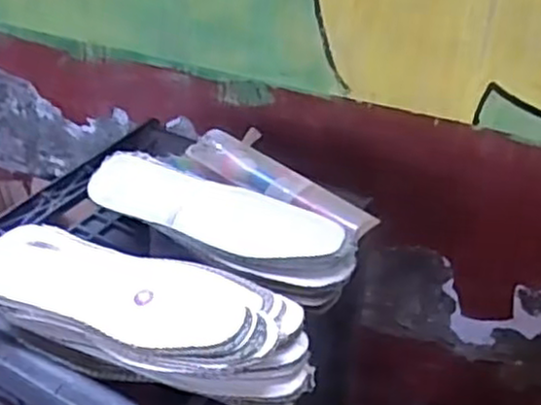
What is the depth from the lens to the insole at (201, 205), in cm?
59.6
